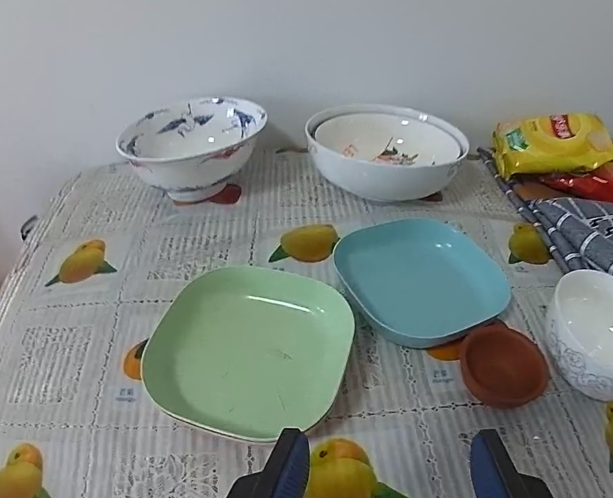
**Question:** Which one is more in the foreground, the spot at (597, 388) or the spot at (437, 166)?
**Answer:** the spot at (597, 388)

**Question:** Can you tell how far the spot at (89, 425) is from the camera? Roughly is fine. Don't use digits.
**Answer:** twenty-seven centimetres

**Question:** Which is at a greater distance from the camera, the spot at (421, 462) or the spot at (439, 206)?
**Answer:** the spot at (439, 206)

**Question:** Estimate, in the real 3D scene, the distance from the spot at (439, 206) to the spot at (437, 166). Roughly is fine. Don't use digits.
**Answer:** eight centimetres

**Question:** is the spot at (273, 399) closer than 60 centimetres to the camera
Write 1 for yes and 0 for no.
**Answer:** 1

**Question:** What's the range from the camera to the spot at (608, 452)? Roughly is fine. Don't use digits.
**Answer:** twenty-three centimetres

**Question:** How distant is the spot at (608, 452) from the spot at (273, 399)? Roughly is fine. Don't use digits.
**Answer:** twenty-six centimetres

